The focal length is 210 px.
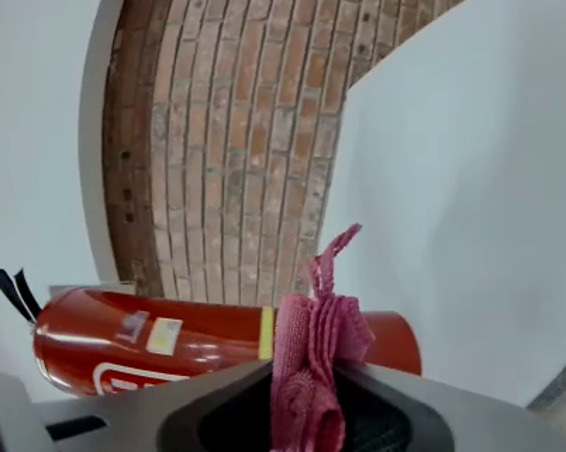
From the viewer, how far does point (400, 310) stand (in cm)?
20.5

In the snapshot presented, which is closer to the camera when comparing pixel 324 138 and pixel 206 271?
pixel 324 138

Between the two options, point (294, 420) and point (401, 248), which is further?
point (401, 248)

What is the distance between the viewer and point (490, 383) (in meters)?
0.08

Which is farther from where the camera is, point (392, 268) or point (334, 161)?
point (334, 161)

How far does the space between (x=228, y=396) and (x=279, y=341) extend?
0.116ft

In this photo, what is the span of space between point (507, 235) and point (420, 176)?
0.411 feet

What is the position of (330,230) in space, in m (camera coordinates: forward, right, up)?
(0.566, 0.127, -0.010)

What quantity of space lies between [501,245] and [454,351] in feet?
0.31

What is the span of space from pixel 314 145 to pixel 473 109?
46.5 centimetres

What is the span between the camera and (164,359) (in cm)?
14.1

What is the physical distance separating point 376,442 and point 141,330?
193mm

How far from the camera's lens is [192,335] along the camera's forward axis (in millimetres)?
160

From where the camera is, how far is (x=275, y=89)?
0.54 m

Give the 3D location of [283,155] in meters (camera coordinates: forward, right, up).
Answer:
(0.589, 0.000, 0.196)

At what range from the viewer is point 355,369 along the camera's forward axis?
7.7 centimetres

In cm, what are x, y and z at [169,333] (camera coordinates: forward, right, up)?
(15.9, -9.9, -8.8)

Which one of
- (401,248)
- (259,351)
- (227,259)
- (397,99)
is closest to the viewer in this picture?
(259,351)

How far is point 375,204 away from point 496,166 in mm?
203

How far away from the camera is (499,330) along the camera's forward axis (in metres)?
0.09

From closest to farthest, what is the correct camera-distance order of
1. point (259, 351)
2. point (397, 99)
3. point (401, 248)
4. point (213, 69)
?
1. point (259, 351)
2. point (401, 248)
3. point (397, 99)
4. point (213, 69)

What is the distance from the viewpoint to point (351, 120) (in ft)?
1.59

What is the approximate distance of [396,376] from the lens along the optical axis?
0.07 meters
